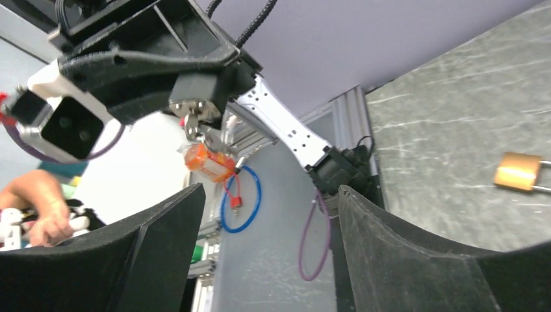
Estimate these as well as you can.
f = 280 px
3 centimetres wide hole, the orange bottle pass or not
Return a boolean.
False
how long the orange bottle is, in cm? Digits only.
16.6
From where this photo was taken, how far away is the padlock, in cm? Digits only.
41.0
